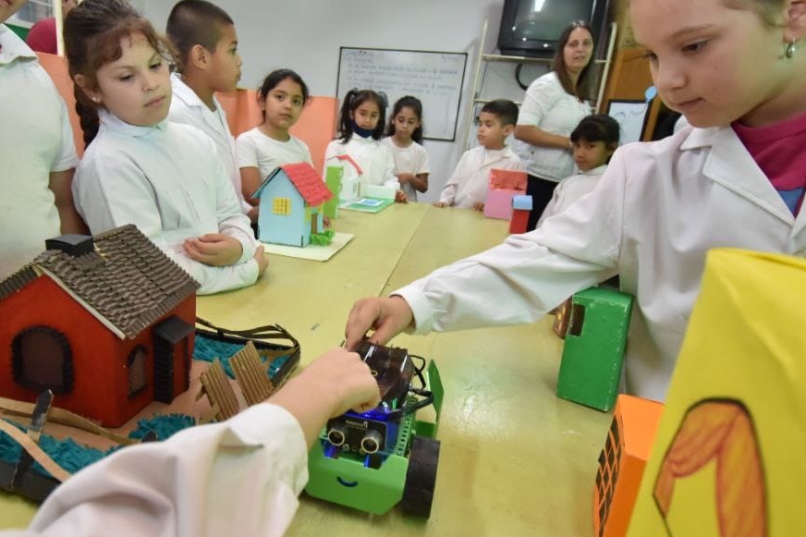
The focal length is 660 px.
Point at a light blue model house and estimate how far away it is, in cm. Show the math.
Pixel: (292, 205)
Opposite edges: (285, 245), (300, 162)
Span in the image = √((300 − 285)² + (245 − 162)²) = 84 px
Actual span ≈ 19.3 cm
Depth = focal length × actual span ÷ span in the image = 660 × 19.3 ÷ 84 = 151.6 cm
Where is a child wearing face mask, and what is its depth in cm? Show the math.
Pixel: (365, 140)
Opposite edges: (350, 91), (396, 202)
Span in the image = √((396 − 350)² + (202 − 91)²) = 120 px
Actual span ≈ 49.7 cm
Depth = focal length × actual span ÷ span in the image = 660 × 49.7 ÷ 120 = 273.4 cm
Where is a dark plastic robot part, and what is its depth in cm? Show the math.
Pixel: (421, 477)
Opposite edges: (415, 515), (427, 439)
Span in the image = √((427 − 415)² + (515 − 439)²) = 77 px
Actual span ≈ 7.4 cm
Depth = focal length × actual span ÷ span in the image = 660 × 7.4 ÷ 77 = 63.4 cm
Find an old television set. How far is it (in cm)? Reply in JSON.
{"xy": [550, 13], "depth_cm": 347.5}
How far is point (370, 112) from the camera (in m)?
2.706
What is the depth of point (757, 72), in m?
0.713
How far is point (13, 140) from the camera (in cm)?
88.5
